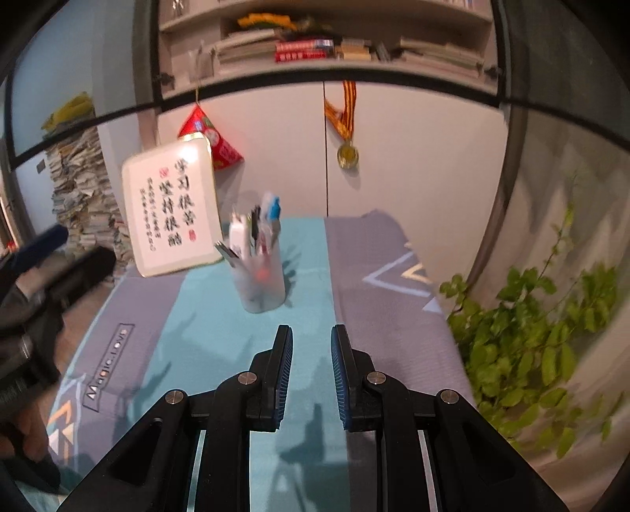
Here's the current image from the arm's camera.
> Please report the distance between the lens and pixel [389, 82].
I'd estimate 461 millimetres.
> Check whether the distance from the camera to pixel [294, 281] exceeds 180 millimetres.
Yes.
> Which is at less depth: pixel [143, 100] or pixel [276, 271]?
pixel [276, 271]
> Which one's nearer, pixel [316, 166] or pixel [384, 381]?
Pixel [384, 381], I think.
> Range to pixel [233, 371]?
The depth is 254 millimetres.
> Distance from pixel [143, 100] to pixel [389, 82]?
Estimated: 701 millimetres.
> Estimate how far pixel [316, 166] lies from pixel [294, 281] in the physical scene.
Roughly 386 millimetres.
